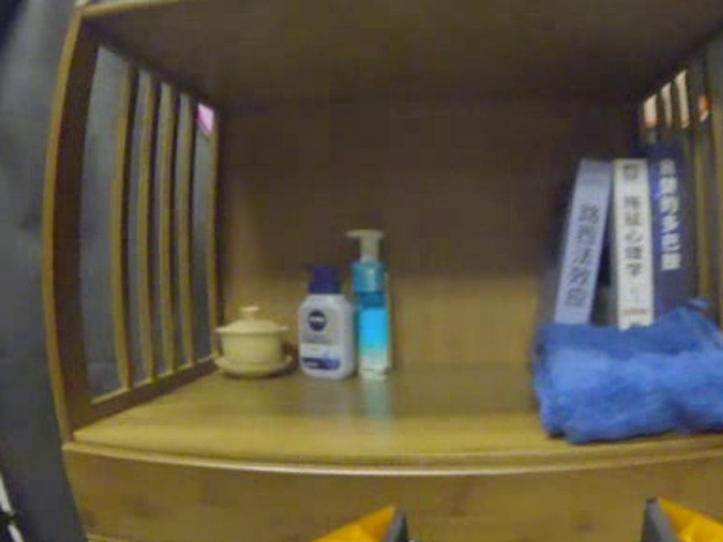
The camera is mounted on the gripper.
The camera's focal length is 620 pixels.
farther from camera: the taller blue pump bottle at pixel (369, 302) or the rumpled blue cloth at pixel (652, 384)?
(A) the taller blue pump bottle (B) the rumpled blue cloth
A

what depth is the counter at pixel (360, 418) at
(A) 0.501 m (B) 0.308 m
A

What's the camera depth reading for the small cream lidded cup at pixel (253, 343)?
(A) 1.505 m (B) 0.685 m
B

